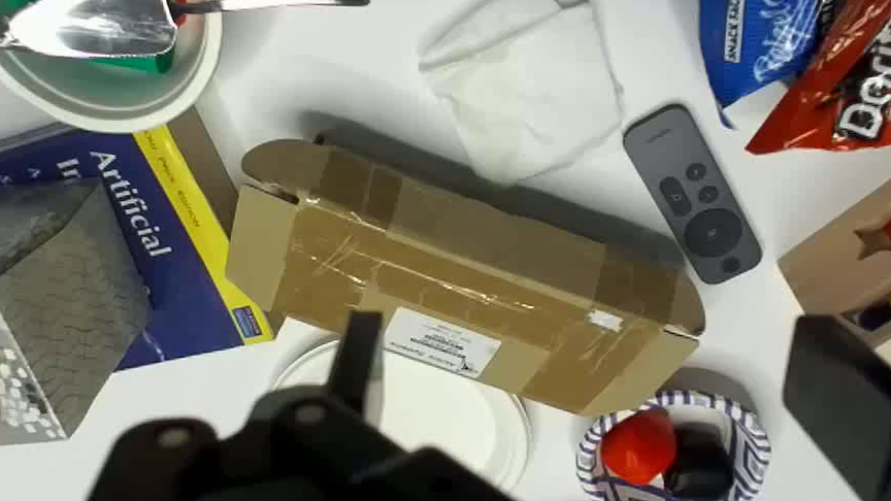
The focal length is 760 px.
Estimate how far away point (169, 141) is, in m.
0.479
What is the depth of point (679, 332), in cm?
49.2
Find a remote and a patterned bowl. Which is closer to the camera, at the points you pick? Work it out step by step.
Remote: pixel (692, 190), depth ≈ 50.8 cm
Patterned bowl: pixel (751, 428), depth ≈ 58.0 cm
Compare the depths: 50.8 < 58.0
Answer: remote
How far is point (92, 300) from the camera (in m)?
0.473
